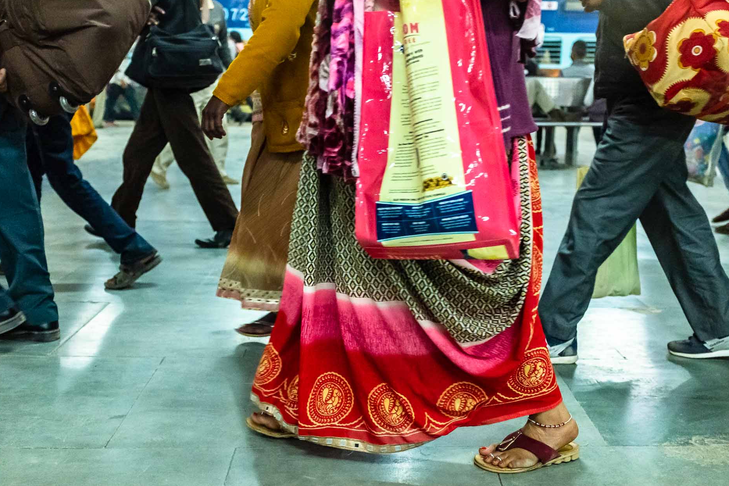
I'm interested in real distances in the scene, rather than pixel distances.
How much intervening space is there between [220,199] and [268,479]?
10.5 ft

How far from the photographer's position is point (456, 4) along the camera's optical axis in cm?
195

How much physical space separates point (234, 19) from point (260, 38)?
1898 centimetres

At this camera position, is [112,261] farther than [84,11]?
Yes

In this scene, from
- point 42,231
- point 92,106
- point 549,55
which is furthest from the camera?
point 549,55

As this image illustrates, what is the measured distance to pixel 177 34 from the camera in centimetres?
503

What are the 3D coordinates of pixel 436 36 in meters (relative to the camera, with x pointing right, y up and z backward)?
(0.16, 0.45, -1.94)

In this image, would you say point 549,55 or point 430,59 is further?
point 549,55

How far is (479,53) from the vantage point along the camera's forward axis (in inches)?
77.7

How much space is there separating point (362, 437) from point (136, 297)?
2201mm

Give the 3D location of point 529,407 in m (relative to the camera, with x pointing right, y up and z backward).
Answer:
(0.45, -0.44, -2.38)

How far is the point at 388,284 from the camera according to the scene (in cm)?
232

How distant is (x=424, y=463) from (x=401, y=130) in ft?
3.17

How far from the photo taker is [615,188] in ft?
10.4

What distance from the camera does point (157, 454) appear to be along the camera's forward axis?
97.3 inches

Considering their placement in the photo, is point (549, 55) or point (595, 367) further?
point (549, 55)

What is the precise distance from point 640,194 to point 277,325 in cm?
146

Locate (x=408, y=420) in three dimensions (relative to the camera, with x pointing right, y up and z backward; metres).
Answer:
(0.12, -0.47, -2.34)

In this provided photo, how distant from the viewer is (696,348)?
11.1 feet

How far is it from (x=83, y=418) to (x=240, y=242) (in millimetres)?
908

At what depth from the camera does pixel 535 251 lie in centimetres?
231

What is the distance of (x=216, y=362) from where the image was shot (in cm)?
329

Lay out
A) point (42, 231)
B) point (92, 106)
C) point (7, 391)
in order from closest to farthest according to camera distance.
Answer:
point (7, 391)
point (42, 231)
point (92, 106)
